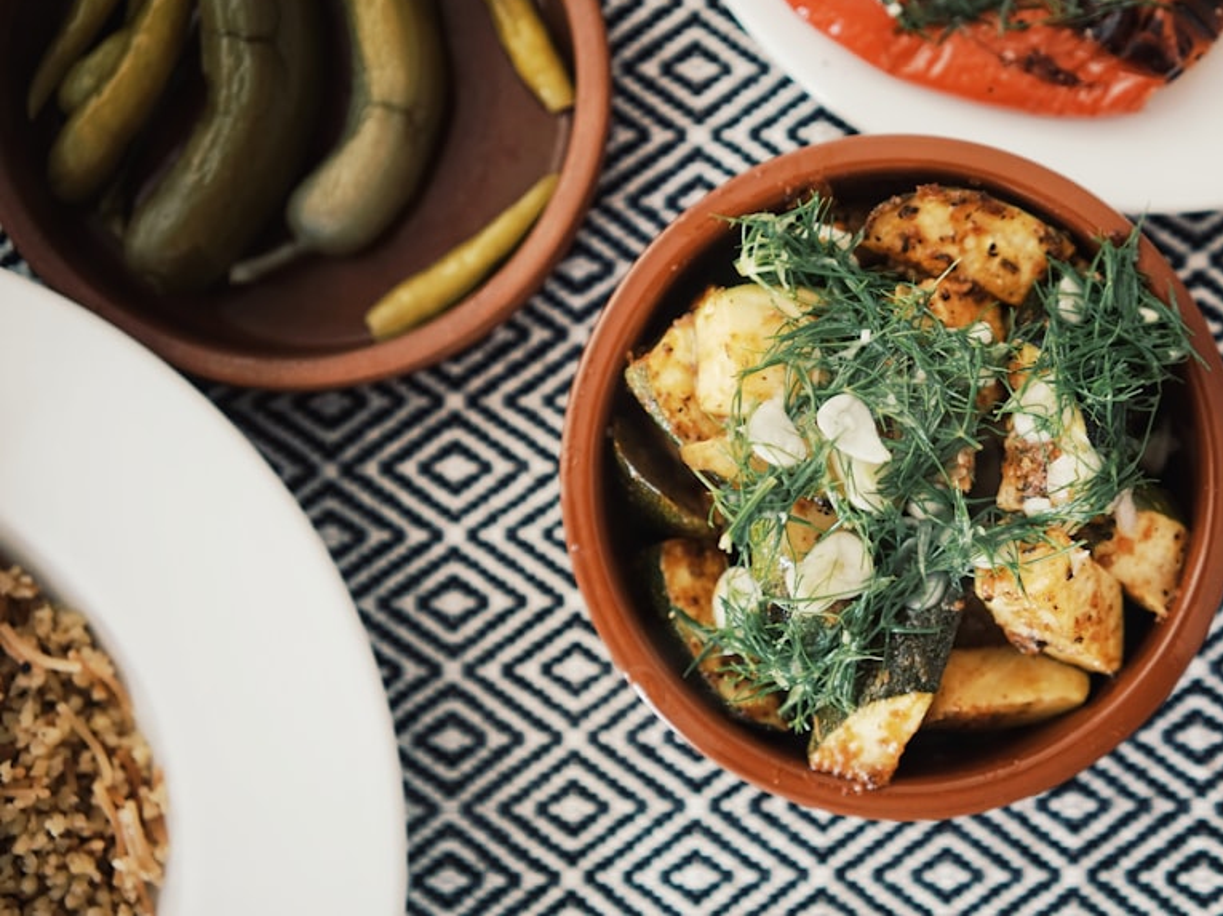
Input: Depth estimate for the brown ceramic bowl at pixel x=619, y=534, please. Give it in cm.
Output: 47.4 cm, roughly.
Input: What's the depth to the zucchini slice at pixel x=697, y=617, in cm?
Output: It's about 46.2 cm away.
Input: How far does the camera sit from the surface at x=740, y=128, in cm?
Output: Its depth is about 53.6 cm.
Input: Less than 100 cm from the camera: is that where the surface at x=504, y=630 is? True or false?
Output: True
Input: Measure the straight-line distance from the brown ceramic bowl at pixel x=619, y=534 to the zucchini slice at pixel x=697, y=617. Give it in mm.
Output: It comes to 28 mm.
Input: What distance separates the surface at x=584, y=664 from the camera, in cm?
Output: 53.3 cm from the camera.
